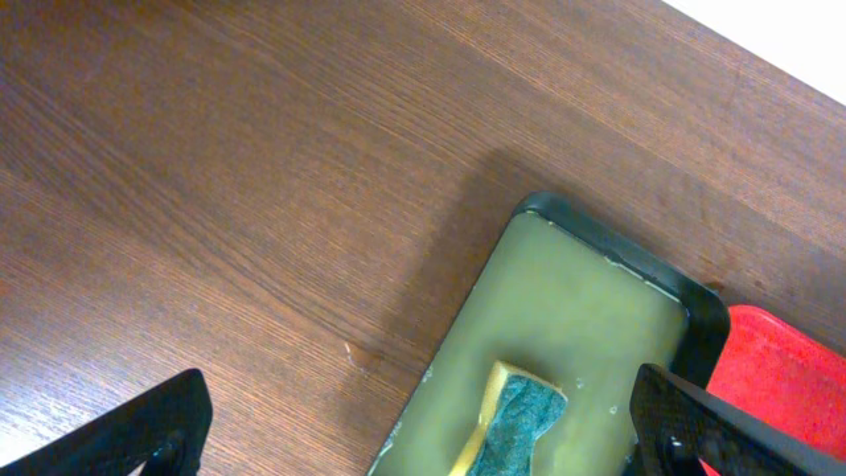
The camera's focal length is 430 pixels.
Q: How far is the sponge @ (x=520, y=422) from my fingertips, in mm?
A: 240
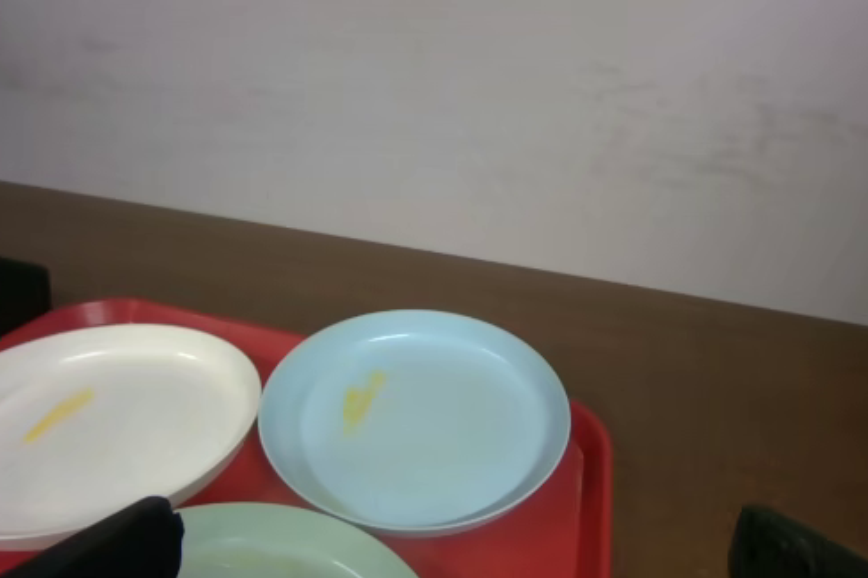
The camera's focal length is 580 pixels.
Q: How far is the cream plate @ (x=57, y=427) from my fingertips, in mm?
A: 337
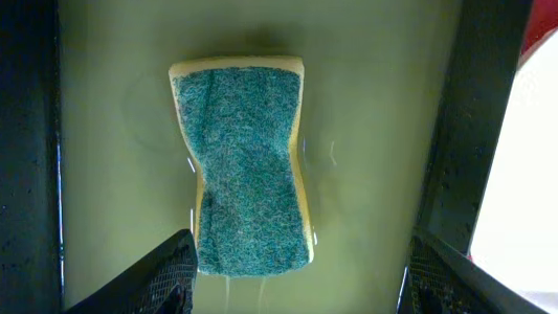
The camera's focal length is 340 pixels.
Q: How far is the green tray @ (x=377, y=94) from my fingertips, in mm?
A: 90
